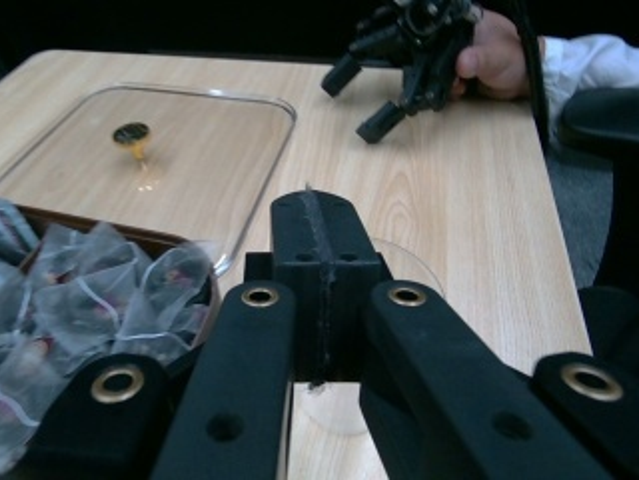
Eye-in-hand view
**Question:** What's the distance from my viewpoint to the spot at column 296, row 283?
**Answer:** 8.8 cm

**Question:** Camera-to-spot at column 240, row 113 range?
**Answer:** 44.2 cm

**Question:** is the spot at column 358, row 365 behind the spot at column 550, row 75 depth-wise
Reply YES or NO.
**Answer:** NO

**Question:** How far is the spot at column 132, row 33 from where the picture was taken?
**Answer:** 95.6 cm

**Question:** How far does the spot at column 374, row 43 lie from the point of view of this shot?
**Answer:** 40.5 cm

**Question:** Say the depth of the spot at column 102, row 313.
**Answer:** 20.6 cm

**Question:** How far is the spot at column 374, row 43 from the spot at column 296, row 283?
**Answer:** 37.3 cm

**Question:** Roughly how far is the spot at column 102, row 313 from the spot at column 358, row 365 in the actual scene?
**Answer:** 16.3 cm

